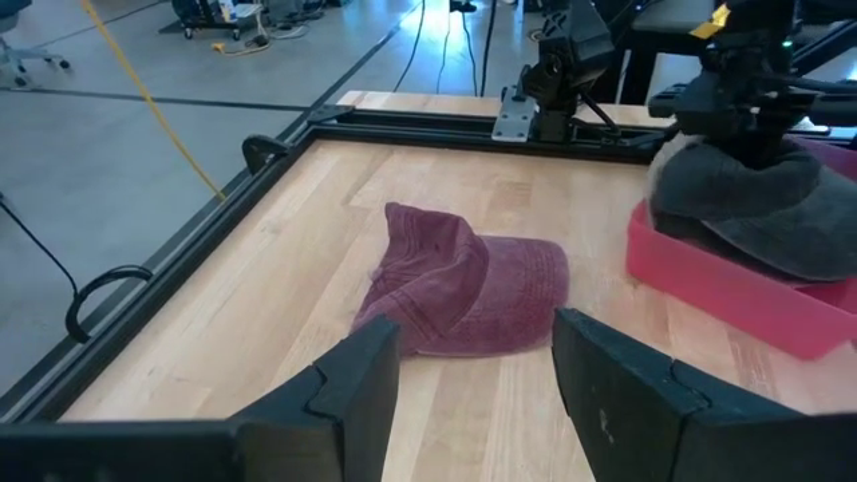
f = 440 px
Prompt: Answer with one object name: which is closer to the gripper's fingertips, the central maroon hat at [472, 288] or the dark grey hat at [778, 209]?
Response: The central maroon hat

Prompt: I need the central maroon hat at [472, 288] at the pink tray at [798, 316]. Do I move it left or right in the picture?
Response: Right

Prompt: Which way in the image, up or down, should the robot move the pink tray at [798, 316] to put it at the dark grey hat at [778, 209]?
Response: Up

